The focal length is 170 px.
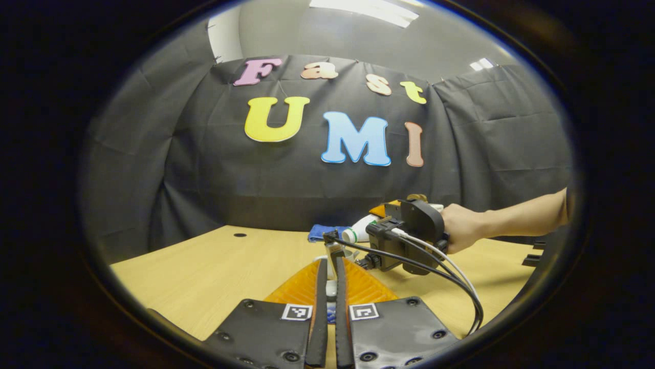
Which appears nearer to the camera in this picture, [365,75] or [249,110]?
[249,110]

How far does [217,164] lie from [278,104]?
506 millimetres

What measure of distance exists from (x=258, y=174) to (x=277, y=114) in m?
0.390

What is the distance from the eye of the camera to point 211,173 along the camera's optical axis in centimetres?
70.9

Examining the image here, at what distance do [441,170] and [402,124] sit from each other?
16.55 inches

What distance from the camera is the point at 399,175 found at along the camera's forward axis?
0.856 metres

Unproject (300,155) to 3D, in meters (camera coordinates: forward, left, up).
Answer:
(0.788, 0.139, 0.194)

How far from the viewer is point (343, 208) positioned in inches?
32.21

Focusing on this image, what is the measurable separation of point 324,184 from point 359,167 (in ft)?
0.680

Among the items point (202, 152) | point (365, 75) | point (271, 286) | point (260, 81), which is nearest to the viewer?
point (271, 286)

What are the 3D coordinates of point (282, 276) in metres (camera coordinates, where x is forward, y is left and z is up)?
(0.329, 0.111, -0.234)

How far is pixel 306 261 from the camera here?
436 millimetres

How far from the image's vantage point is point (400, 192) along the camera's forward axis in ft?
2.799

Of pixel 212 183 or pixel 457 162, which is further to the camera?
pixel 457 162

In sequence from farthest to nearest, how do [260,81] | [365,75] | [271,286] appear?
[365,75]
[260,81]
[271,286]

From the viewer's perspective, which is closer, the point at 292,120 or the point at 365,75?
the point at 292,120

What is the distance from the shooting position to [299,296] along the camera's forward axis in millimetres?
77

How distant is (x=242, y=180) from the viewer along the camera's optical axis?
742mm

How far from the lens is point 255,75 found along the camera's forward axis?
768mm

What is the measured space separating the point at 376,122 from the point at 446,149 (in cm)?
53.2

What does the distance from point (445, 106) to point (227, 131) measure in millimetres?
1553

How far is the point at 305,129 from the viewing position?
0.799 m

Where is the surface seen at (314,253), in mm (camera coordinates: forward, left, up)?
(509, 46, -241)
